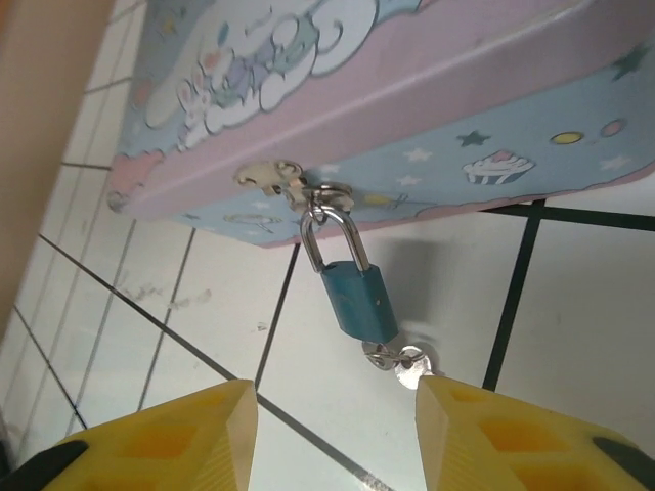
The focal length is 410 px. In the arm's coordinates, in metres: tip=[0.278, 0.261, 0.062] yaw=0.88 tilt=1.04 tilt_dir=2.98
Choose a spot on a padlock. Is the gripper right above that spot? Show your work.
Padlock: at (358, 299)
Spot straight below the gripper: (441, 400)
Gap right in the picture ≈ -0.011 m
Gap up in the picture ≈ 0.030 m
Picture right, in the arm's axes = (cos(yaw), sin(yaw)) = (cos(0.88), sin(0.88)) = (0.637, 0.771)
Picture up, in the arm's axes = (-sin(yaw), cos(yaw)) = (-0.771, 0.637)
Move = gap right * picture right + gap up * picture up = -0.011 * (0.637, 0.771) + 0.030 * (-0.771, 0.637) = (-0.030, 0.011) m
Goal = tip + move = (0.278, 0.261) + (-0.030, 0.011) = (0.248, 0.272) m
Distance to move = sqrt((-0.030)^2 + 0.011^2) = 0.032 m
Lined up (within 0.02 m)? 0.032 >= 0.02, so no
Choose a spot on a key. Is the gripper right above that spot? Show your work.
Key: at (401, 360)
Spot straight below the gripper: (441, 400)
Gap right in the picture ≈ -0.012 m
Gap up in the picture ≈ 0.013 m
Picture right, in the arm's axes = (cos(yaw), sin(yaw)) = (cos(0.88), sin(0.88)) = (0.637, 0.771)
Picture up, in the arm's axes = (-sin(yaw), cos(yaw)) = (-0.771, 0.637)
Move = gap right * picture right + gap up * picture up = -0.012 * (0.637, 0.771) + 0.013 * (-0.771, 0.637) = (-0.018, -0.001) m
Goal = tip + move = (0.278, 0.261) + (-0.018, -0.001) = (0.260, 0.260) m
Distance to move = sqrt((-0.018)^2 + (-0.001)^2) = 0.018 m
Lined up (within 0.02 m)? 0.018 < 0.02, so yes
